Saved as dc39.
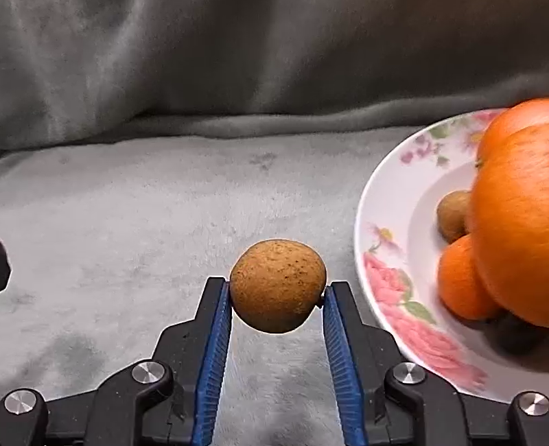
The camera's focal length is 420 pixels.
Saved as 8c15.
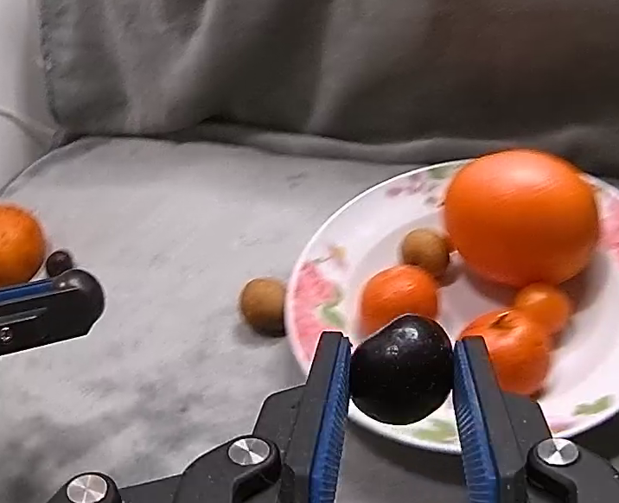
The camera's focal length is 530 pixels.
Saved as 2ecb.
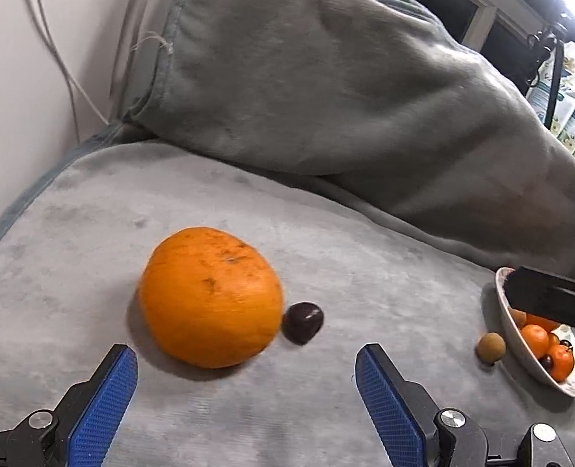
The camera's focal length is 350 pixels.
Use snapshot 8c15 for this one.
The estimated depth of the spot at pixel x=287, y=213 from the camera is 0.351 metres.
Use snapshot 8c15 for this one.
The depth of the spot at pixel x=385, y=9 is 0.300 metres.
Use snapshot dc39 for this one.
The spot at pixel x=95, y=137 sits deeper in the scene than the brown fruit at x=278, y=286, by 0.241 metres.
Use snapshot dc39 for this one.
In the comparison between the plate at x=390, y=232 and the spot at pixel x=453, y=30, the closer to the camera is the plate at x=390, y=232.
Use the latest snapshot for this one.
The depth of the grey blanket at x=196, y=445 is 0.128 metres.
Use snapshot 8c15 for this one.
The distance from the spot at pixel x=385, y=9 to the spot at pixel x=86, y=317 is 0.242 metres.
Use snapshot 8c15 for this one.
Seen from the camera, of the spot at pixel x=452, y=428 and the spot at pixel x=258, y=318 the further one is the spot at pixel x=258, y=318.
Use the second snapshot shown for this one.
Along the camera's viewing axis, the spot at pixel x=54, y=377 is 0.289 metres out.
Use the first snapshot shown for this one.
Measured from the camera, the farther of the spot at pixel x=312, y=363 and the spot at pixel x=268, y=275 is the spot at pixel x=312, y=363.
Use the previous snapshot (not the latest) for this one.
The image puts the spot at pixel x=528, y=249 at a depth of 0.216 metres.
